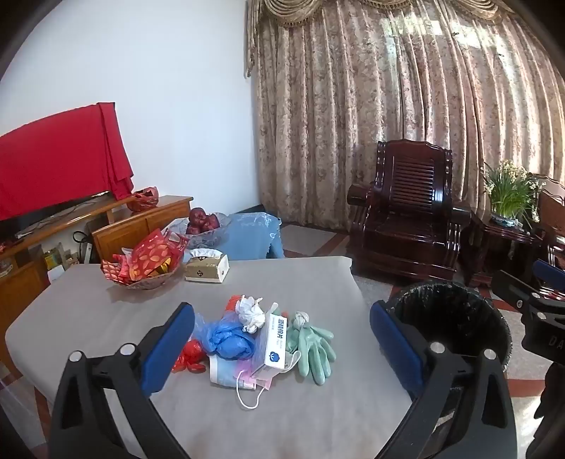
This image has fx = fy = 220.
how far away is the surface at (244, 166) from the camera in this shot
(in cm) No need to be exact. Measured from the camera, the surface at (244, 166) is 255 cm away.
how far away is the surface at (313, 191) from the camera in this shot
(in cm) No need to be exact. Measured from the camera, the surface at (313, 191) is 235 cm away.
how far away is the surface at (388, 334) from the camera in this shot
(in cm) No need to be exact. Measured from the camera, the surface at (388, 334) is 9 cm away.
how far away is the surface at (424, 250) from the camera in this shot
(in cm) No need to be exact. Measured from the camera, the surface at (424, 250) is 113 cm away.
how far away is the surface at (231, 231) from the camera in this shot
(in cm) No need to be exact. Measured from the camera, the surface at (231, 231) is 99 cm away.
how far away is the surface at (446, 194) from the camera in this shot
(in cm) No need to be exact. Measured from the camera, the surface at (446, 194) is 136 cm away.
